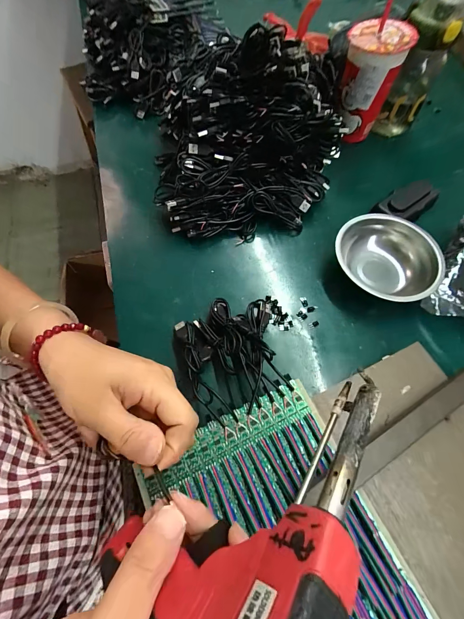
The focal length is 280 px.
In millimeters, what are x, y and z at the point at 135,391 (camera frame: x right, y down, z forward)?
(-62, 53, 181)

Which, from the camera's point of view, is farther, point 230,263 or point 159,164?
point 159,164

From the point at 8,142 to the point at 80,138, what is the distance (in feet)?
1.259

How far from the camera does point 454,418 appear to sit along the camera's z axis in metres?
0.263

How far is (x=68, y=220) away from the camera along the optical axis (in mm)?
1402

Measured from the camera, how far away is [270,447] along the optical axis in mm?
245

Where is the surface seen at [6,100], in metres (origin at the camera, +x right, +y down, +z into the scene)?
(-0.944, -0.876, 1.172)

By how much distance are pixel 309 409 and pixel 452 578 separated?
6.00 inches

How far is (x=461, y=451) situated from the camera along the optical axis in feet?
0.829

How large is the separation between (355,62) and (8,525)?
2.006ft

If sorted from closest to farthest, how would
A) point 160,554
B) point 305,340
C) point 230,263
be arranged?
point 160,554 < point 305,340 < point 230,263

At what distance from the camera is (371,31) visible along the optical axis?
40.0cm

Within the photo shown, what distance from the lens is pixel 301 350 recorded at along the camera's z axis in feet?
1.056

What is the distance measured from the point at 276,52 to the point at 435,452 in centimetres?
47.9

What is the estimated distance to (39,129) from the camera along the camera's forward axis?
1.248 metres

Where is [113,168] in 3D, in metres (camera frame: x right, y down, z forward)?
(-0.240, -0.285, 0.565)

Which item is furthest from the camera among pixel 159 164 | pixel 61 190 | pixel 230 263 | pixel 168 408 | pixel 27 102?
pixel 61 190

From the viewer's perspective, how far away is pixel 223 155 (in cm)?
37.3

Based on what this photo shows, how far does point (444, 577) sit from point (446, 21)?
0.628 m

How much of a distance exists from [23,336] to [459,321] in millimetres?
445

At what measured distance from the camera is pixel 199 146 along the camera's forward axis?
373 mm

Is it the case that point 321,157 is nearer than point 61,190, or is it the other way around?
point 321,157

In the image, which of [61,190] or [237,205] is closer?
[237,205]
